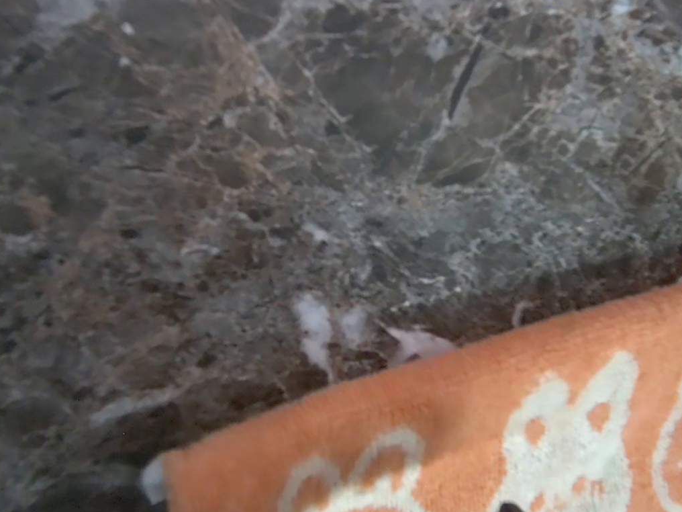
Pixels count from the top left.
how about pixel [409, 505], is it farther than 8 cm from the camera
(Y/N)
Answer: Y
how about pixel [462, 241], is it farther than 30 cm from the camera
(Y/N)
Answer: N
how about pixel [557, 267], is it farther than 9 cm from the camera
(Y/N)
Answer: Y
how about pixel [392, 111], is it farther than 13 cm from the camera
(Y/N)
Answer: N
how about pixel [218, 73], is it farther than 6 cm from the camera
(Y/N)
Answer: Y
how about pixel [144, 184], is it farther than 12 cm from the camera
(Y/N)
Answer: N
